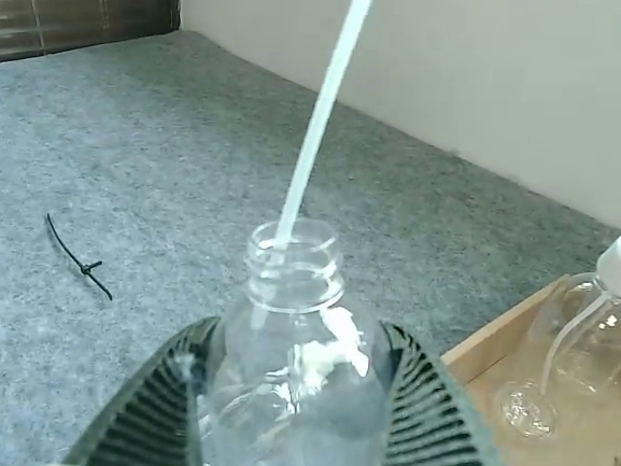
Question: Along the viewing direction, how far away is the surface at (518, 385)?
Answer: It's 275 millimeters away.

Question: Work out how far the surface at (457, 243) is from the camera's viewpoint.
Answer: It's 377 millimeters away.

Question: Let me know the depth of the surface at (461, 203).
Answer: 423 millimeters from the camera.

Question: What is the distance between the camera and the surface at (17, 158)?
Answer: The depth is 414 millimeters.

Question: Between the surface at (380, 373) and the surface at (251, 29), which is at greater depth?
Answer: Probably the surface at (251, 29).

Question: Need depth of the surface at (27, 47) from the camera.
Answer: I'd say 617 millimeters.

